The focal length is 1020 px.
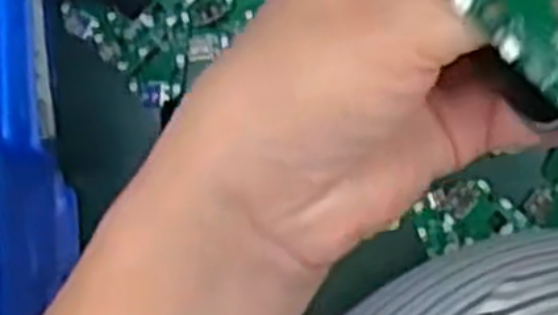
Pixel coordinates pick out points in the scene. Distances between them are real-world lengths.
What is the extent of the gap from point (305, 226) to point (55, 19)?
1.168 ft

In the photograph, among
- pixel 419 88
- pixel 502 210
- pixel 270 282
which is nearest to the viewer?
pixel 419 88

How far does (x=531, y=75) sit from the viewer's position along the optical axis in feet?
0.70

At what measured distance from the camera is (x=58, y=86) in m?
0.56

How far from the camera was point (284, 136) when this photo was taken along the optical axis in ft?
0.72

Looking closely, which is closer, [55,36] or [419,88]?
[419,88]

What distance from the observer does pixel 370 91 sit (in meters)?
0.21

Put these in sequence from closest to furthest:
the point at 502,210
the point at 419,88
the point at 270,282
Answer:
the point at 419,88, the point at 270,282, the point at 502,210

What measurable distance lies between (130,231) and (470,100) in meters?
0.09

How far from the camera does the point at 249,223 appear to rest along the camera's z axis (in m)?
0.23

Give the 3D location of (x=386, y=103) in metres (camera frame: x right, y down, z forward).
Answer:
(0.023, -0.012, 0.216)

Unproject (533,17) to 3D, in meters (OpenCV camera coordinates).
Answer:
(0.053, -0.029, 0.207)

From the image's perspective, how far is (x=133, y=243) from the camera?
9.25 inches

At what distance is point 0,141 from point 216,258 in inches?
8.72

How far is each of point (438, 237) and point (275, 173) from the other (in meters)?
0.32

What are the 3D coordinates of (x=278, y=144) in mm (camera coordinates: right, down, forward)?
(0, -3, 220)

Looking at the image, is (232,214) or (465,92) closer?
(232,214)

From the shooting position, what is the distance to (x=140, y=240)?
235mm

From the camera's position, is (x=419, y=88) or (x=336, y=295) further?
(x=336, y=295)

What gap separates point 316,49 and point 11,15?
26.0cm

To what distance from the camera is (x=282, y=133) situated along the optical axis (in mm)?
219

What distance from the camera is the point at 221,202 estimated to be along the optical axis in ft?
0.74
